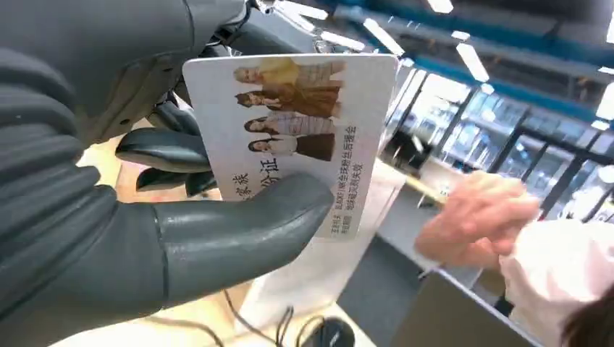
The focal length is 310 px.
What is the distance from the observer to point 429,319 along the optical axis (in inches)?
8.00

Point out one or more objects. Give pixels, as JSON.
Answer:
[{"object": "white card", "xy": [289, 123]}]

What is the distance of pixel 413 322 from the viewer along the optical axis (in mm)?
211

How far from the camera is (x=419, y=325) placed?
0.682 feet
